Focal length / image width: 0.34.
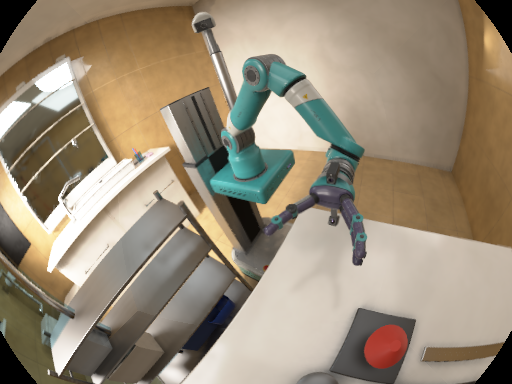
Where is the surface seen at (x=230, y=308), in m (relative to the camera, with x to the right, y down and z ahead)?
(-0.144, 0.657, 0.831)

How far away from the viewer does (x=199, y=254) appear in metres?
0.603

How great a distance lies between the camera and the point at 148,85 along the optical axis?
4.902 feet

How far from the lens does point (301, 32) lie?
129.7cm

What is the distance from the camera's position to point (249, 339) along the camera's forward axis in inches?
9.17

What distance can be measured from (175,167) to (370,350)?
7.629ft

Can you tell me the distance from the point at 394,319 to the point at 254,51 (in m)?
2.536

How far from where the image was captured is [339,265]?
297 mm

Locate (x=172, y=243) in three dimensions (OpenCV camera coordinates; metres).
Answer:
(-0.364, 0.224, 0.682)

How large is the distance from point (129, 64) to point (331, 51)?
2.201 meters

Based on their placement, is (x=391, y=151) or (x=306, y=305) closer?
(x=306, y=305)

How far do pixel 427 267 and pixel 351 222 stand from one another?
24.1 cm

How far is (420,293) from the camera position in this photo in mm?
181

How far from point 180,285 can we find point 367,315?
0.562 meters

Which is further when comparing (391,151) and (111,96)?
(391,151)

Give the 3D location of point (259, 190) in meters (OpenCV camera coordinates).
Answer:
(0.012, -0.005, 0.610)

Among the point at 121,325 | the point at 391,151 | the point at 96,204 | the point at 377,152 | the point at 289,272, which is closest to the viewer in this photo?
the point at 289,272

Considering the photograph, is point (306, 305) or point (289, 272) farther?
point (289, 272)

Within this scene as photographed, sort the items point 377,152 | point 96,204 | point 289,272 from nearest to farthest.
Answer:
point 289,272 → point 96,204 → point 377,152

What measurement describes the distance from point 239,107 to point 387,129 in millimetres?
1945

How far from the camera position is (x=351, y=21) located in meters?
0.943

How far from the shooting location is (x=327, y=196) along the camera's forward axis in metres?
0.244

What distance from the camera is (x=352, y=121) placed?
173.2 cm
